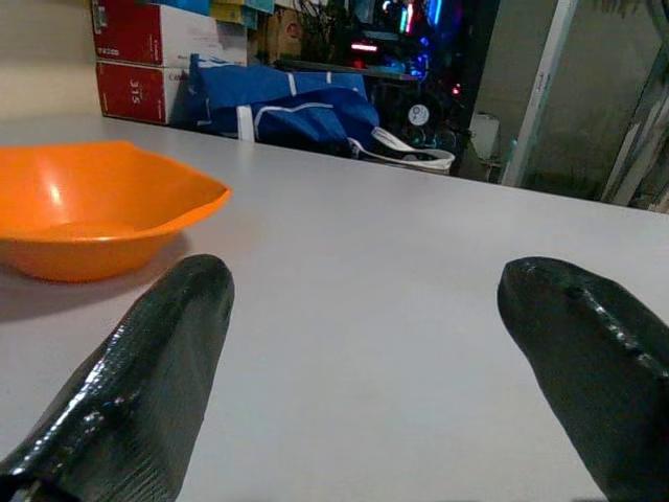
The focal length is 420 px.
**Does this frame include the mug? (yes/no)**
No

